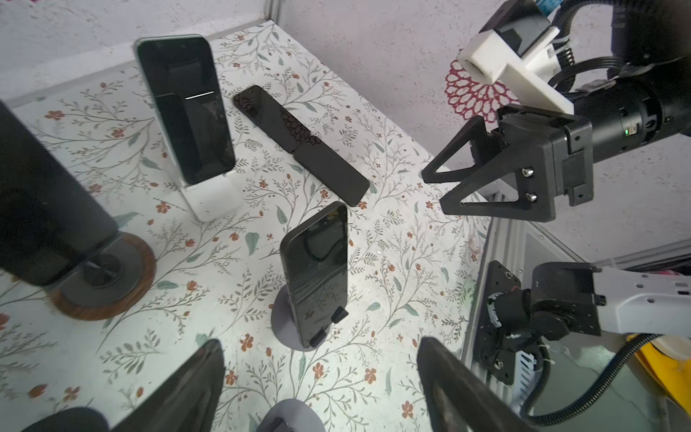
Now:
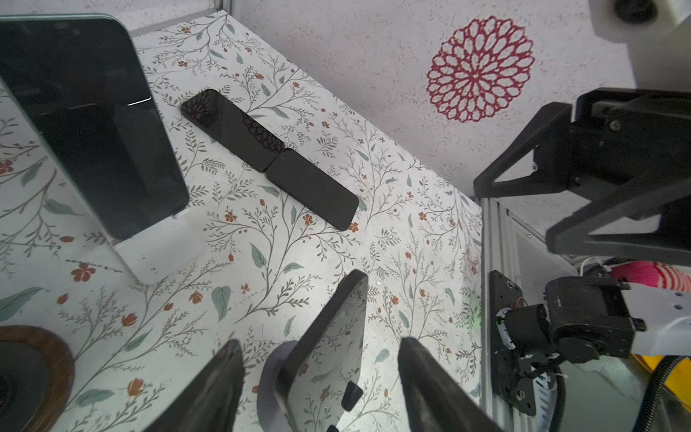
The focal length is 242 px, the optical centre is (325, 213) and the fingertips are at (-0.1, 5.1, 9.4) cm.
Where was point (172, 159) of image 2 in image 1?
[228, 136]
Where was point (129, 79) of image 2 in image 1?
[204, 77]
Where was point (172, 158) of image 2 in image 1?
[228, 136]
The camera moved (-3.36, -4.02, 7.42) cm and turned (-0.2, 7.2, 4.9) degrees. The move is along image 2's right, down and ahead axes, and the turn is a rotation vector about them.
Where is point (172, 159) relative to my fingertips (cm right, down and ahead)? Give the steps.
Same point in image 1: (228, 136)
Lens distortion: small, but non-square pixels can throw off triangulation
Estimated depth ~ 21.8 cm
Right of the camera ~ -13.7 cm
Down from the camera ~ -4.6 cm
Offset = (right, down, depth) - fingertips = (-13.7, -4.6, 21.8) - (-0.1, 5.1, 9.4) = (-13.6, -9.7, 12.4) cm
Between the fingers? no
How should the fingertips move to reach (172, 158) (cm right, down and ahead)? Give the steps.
Same point in image 1: (228, 136)
Lens distortion: small, but non-square pixels can throw off triangulation
Estimated depth ~ 21.8 cm
Right of the camera ~ -13.7 cm
Down from the camera ~ -4.7 cm
Offset = (right, down, depth) - fingertips = (-13.7, -4.7, 21.8) - (-0.1, 5.1, 9.4) = (-13.6, -9.8, 12.4) cm
Between the fingers? no
